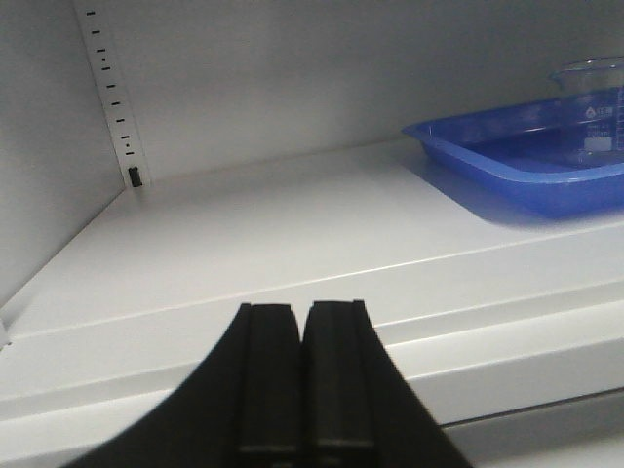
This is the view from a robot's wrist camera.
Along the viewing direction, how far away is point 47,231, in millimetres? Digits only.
375
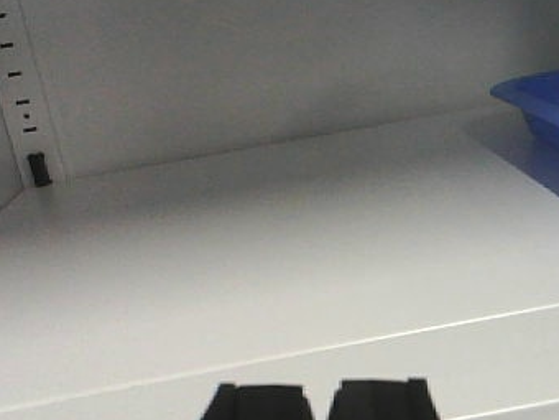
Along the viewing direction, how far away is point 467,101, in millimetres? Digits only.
604
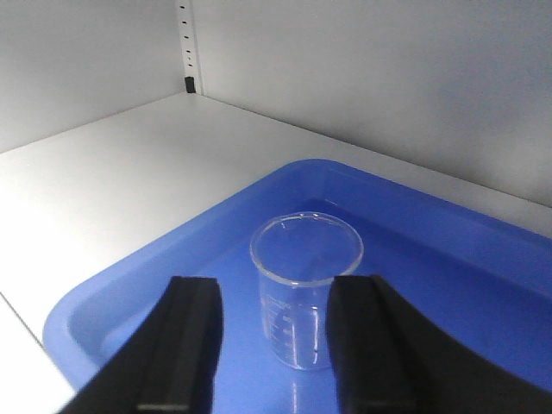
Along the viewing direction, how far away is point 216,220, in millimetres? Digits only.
326
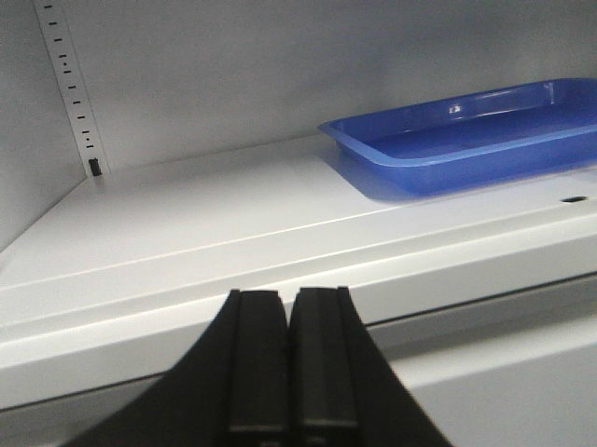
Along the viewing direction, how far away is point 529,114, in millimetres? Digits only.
582
